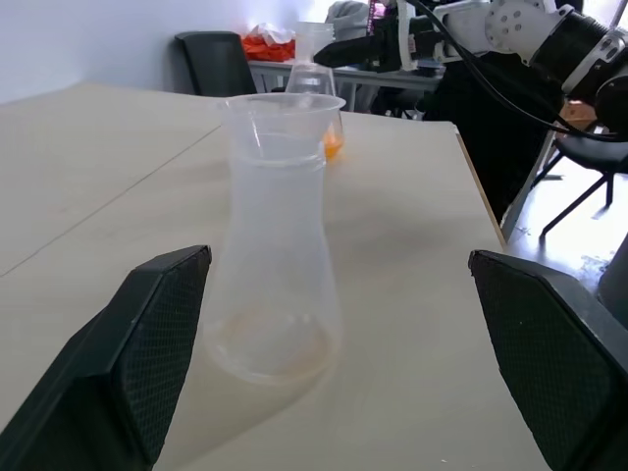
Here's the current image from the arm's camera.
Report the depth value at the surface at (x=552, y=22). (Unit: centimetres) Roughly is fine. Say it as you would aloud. thirty-three centimetres
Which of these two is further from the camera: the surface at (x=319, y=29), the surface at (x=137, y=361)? the surface at (x=319, y=29)
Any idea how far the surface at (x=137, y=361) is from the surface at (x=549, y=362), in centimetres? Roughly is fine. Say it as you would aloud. seven centimetres
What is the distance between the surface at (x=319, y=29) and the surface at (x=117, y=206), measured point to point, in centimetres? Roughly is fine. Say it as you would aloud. twenty-seven centimetres
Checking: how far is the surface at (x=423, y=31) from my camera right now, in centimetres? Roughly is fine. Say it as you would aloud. thirty-six centimetres
